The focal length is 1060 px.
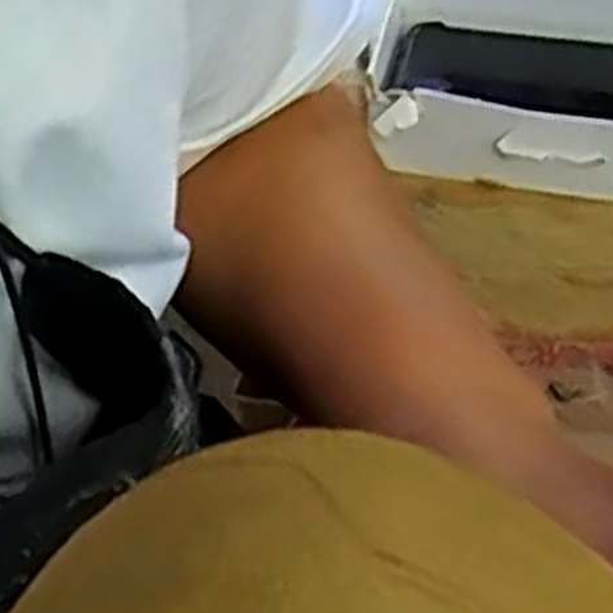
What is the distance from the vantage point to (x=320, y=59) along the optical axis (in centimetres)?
34.4

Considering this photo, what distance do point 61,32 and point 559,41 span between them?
35.4cm

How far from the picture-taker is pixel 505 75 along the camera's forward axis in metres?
0.53

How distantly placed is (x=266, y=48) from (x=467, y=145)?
0.525 ft

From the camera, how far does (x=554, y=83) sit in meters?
0.53

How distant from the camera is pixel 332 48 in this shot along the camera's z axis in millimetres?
344

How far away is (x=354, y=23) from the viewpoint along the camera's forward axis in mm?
345

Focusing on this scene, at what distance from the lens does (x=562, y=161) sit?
450mm

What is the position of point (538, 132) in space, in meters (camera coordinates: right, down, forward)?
(0.098, -0.073, 0.440)

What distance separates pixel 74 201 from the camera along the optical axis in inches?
8.93

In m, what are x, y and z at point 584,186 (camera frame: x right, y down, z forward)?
(0.122, -0.053, 0.459)

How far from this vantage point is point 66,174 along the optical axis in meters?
0.22

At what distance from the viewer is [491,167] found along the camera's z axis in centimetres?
46.5

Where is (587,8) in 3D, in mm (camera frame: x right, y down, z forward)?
(131, -139, 487)
